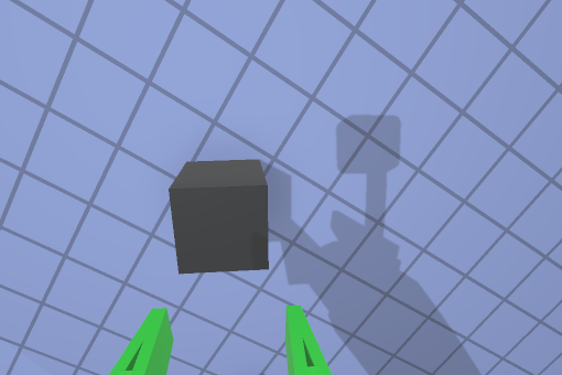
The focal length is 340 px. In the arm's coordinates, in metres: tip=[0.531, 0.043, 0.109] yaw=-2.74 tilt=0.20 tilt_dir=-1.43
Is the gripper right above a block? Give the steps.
Block: pixel (220, 216)
Where the gripper would land: (232, 212)
Offset right in the picture ≈ -0.007 m
Offset up in the picture ≈ -0.003 m
Picture right, in the arm's axes = (cos(yaw), sin(yaw)) = (cos(-2.74), sin(-2.74)) = (-0.920, -0.391)
Picture up, in the arm's axes = (-sin(yaw), cos(yaw)) = (0.391, -0.920)
Move = offset right · picture right + offset up · picture up = -0.007 · (-0.920, -0.391) + (-0.003) · (0.391, -0.920) = (0.005, 0.005) m
Target = tip + move = (0.531, 0.043) + (0.005, 0.005) = (0.536, 0.048) m
Length of the move = √(0.005² + 0.005²) = 0.007 m
Lined up (within 0.02 m)? 0.007 < 0.02, so yes
